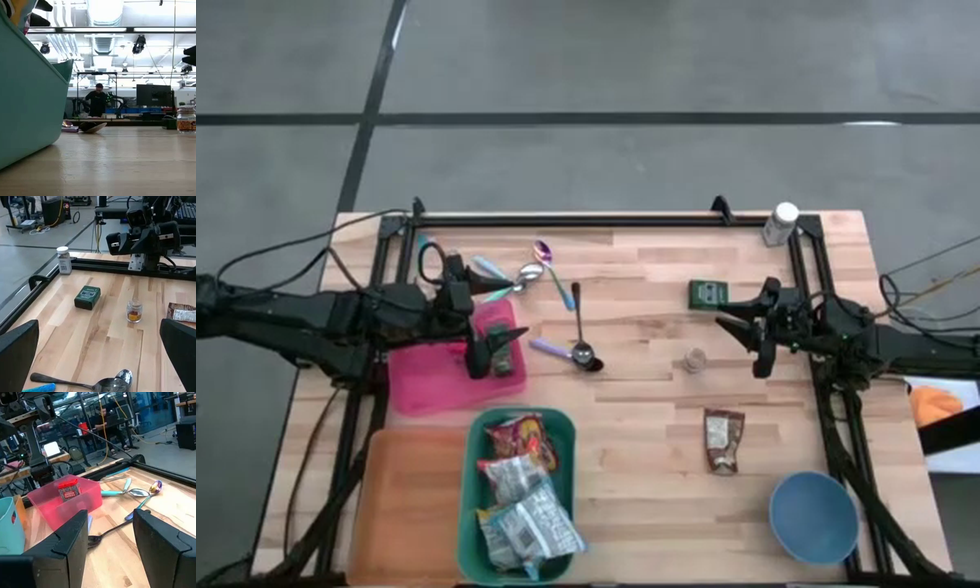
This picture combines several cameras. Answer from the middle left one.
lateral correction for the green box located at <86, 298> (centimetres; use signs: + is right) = -0.2
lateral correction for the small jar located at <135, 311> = right
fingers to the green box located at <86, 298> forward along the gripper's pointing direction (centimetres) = 40.7
